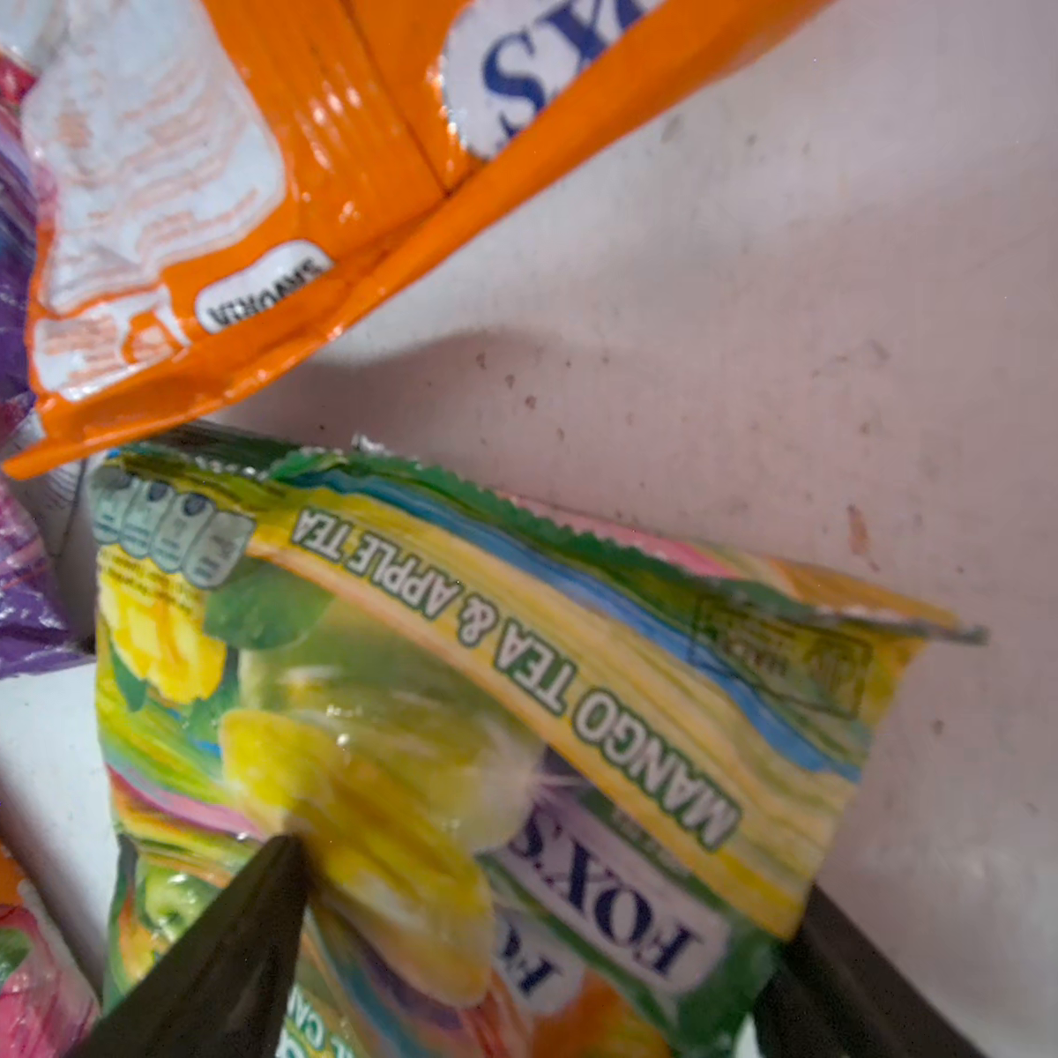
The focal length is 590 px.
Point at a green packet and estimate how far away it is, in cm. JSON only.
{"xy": [549, 718], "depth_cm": 7.2}
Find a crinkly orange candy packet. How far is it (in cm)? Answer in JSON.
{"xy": [272, 156], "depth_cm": 7.3}
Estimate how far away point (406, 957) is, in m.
0.079
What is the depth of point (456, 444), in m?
0.106
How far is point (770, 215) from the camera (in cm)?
8.4
